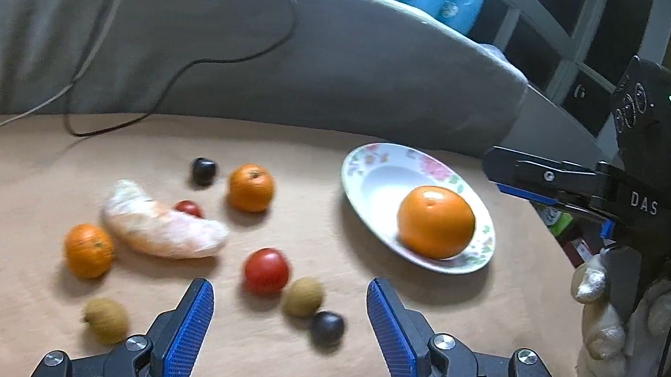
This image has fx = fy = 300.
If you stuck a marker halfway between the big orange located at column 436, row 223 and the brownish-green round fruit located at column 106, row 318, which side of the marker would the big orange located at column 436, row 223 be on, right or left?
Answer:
right
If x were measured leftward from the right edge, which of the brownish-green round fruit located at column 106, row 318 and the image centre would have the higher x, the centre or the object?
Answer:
the object
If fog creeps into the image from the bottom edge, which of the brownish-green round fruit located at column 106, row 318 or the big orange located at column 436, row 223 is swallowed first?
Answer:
the brownish-green round fruit
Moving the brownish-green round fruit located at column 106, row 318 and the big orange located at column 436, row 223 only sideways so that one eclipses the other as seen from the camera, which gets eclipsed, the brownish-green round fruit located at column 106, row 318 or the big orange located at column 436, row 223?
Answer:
the big orange
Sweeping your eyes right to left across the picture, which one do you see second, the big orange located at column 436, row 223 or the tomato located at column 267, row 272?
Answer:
the tomato
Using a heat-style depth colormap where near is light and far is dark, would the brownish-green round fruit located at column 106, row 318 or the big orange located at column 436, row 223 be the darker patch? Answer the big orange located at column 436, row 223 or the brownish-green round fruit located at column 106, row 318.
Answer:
the big orange
